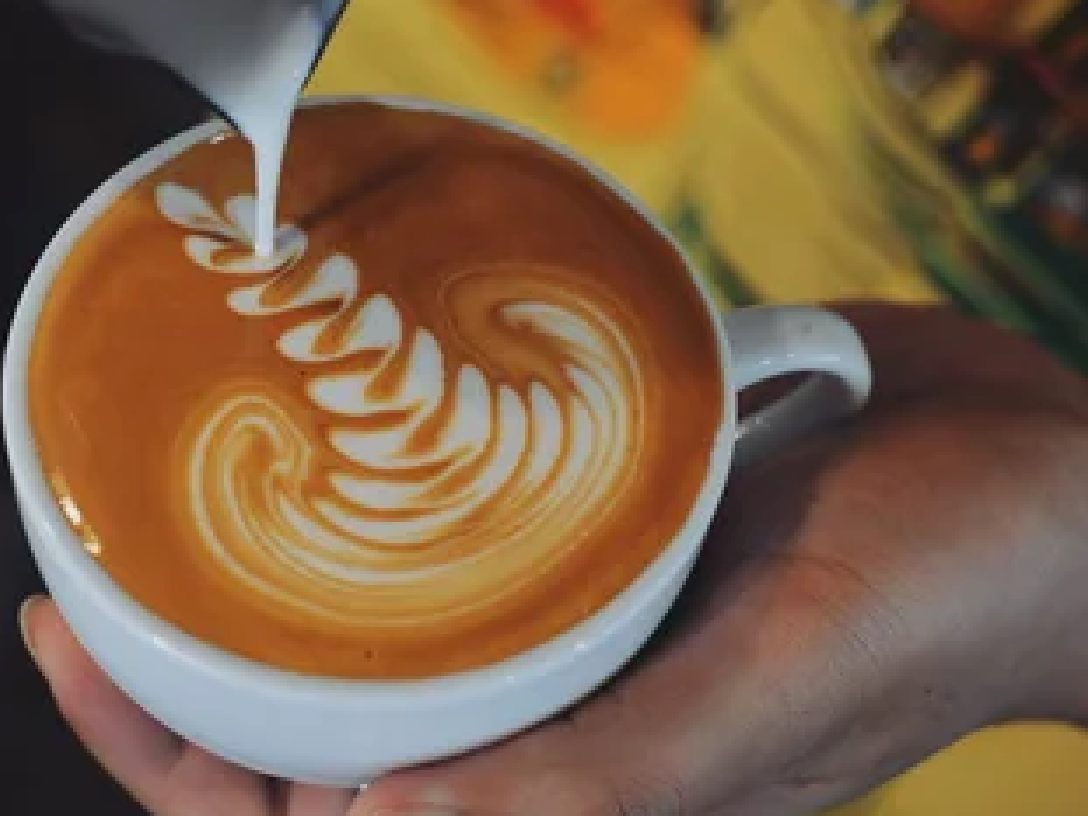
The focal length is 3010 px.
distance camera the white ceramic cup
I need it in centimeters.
about 42.8 cm
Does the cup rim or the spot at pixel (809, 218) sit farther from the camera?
the spot at pixel (809, 218)
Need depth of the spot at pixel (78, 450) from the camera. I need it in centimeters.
about 45.5 cm
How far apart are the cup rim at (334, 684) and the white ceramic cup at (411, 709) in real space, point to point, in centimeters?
about 1.2 cm
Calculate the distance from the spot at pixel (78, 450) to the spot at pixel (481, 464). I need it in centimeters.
about 6.2 cm
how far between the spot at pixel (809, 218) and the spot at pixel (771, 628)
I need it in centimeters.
about 13.0 cm
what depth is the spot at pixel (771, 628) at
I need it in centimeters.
about 45.4 cm
